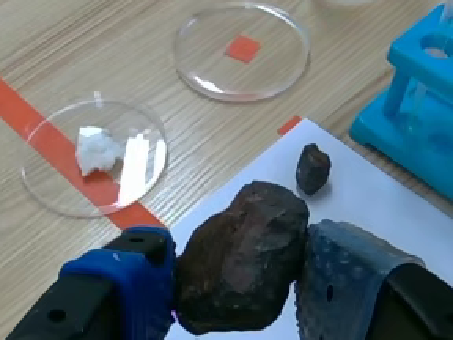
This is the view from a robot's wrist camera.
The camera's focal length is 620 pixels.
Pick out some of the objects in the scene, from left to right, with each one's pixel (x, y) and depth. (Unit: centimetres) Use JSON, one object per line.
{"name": "clear petri dish", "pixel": [51, 175], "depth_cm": 37.6}
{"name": "white cotton piece", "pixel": [95, 148], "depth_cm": 36.7}
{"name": "clear petri dish", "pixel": [236, 51], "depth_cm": 42.2}
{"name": "small dark stone", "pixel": [313, 167], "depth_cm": 34.7}

